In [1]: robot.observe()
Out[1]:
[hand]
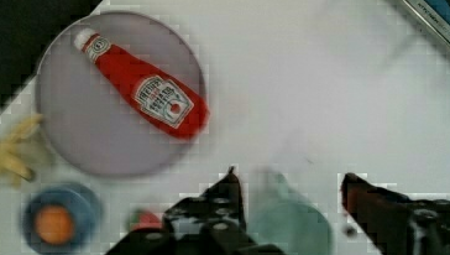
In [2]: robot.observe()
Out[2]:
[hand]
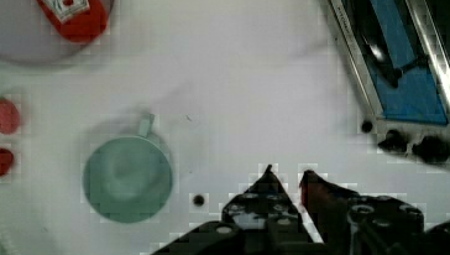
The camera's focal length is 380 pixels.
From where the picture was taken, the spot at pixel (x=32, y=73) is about forty-four centimetres away.
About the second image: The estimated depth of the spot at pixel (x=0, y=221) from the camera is forty-four centimetres.
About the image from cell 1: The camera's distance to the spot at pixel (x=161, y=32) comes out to fifty-three centimetres.
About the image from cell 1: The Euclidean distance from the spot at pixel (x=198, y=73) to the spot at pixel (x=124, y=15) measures thirteen centimetres.
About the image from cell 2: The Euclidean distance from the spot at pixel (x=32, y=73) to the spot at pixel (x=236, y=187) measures twenty-seven centimetres.
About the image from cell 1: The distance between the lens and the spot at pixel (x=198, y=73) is fifty-three centimetres.
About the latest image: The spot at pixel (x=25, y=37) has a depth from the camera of forty-two centimetres.
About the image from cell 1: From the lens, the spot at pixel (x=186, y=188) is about fifty-three centimetres away.
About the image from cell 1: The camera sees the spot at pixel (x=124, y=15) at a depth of fifty-two centimetres.
